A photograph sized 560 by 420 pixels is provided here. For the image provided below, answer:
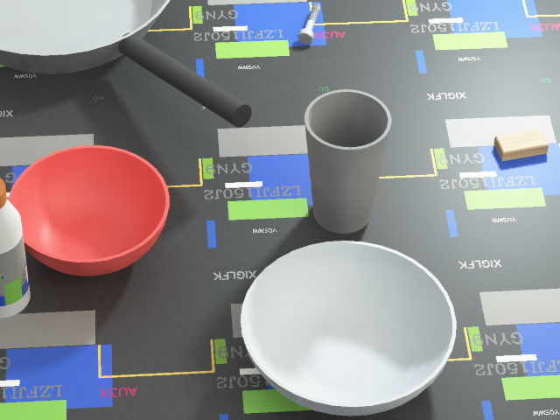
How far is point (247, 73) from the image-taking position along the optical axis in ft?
5.71

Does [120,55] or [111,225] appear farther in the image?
[120,55]

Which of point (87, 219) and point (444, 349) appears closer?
point (444, 349)

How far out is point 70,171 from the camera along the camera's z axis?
1605mm

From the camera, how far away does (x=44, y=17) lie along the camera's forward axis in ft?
5.86

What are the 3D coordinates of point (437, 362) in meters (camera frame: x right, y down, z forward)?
(0.126, 0.122, 1.469)

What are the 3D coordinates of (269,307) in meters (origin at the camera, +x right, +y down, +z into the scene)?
(-0.009, 0.080, 1.512)

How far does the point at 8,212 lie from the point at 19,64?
292 millimetres

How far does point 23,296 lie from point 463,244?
0.38 m

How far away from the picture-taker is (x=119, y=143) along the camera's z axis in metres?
1.68

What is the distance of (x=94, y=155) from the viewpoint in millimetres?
1602

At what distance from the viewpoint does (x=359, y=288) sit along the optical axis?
1539 mm

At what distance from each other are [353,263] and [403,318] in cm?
6.3

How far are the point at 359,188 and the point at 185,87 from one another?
0.652 feet

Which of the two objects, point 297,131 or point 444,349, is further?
point 297,131

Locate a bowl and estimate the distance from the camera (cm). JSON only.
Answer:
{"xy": [348, 327], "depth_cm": 152.5}

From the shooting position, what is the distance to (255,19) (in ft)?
5.89

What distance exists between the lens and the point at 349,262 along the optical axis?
153.7 centimetres
